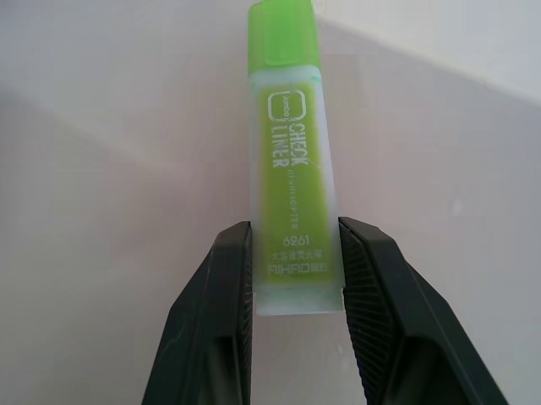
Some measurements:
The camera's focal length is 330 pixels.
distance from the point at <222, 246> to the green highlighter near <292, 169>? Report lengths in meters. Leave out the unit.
0.03

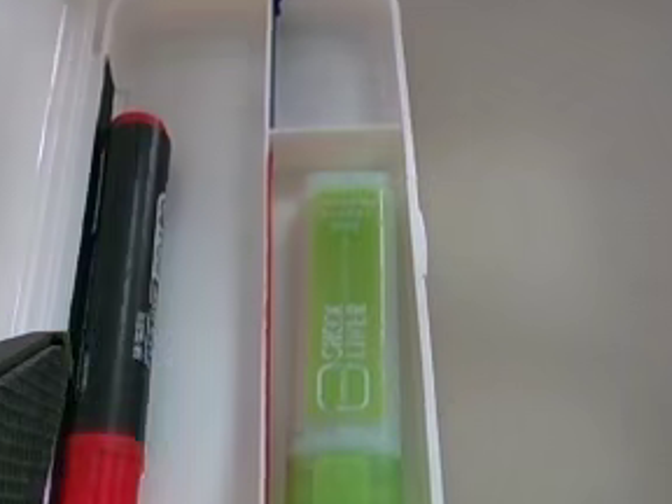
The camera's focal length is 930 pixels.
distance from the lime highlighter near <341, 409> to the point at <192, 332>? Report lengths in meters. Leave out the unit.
0.04

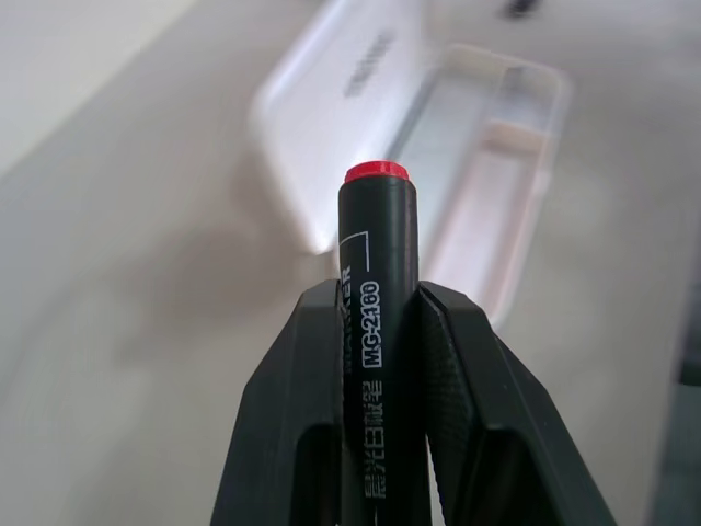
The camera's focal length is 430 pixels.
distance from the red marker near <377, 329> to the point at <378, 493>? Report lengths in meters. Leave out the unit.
0.03

